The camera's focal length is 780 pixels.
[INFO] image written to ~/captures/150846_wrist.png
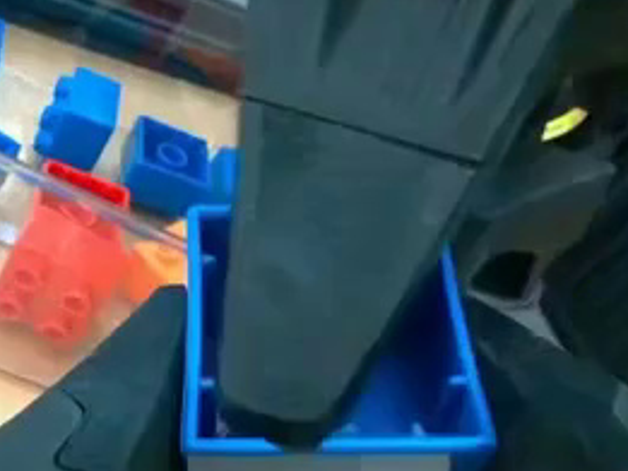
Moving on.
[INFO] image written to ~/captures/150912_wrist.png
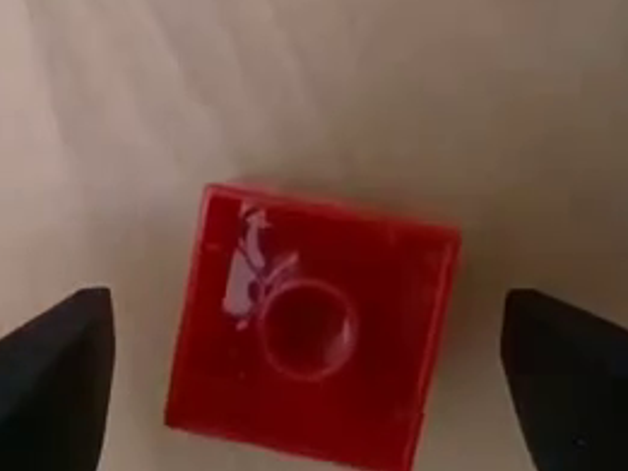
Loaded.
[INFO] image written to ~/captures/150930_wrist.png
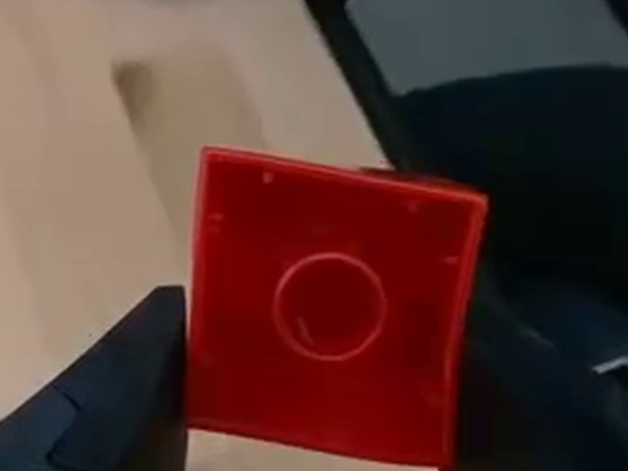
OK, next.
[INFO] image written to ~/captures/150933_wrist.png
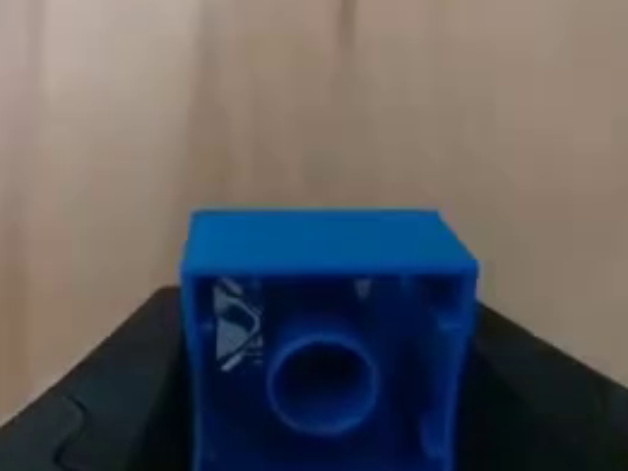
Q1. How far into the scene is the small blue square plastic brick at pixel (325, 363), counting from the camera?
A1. It's roughly 92mm from the lens.

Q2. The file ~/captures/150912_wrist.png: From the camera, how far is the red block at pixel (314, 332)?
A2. Approximately 100mm.

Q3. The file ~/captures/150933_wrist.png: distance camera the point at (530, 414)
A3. Close to 74mm.

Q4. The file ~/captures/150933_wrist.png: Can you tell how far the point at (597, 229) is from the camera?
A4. I'd say 147mm.

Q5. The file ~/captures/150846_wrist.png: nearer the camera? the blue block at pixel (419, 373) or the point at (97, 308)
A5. The blue block at pixel (419, 373), by the look of it.

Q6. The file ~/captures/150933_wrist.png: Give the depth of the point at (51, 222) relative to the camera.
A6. It's roughly 117mm from the lens.

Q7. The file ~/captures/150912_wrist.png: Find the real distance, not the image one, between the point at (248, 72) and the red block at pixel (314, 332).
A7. About 42mm, straight-line.

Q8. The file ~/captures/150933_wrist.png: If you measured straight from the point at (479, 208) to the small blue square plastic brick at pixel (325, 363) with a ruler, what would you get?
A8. Just about 58mm.

